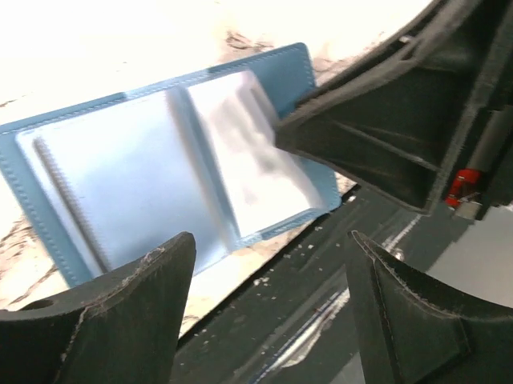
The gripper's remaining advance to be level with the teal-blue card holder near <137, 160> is 43 mm.
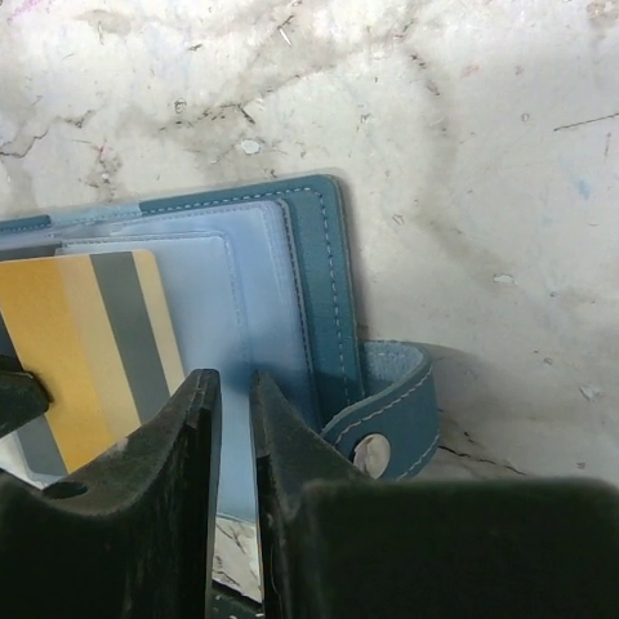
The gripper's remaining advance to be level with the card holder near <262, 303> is 10 mm.
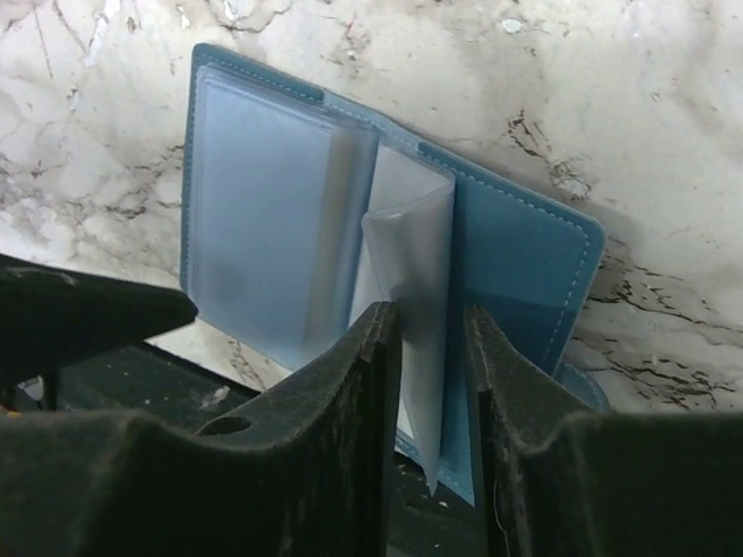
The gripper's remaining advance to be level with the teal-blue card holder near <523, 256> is 14 mm.
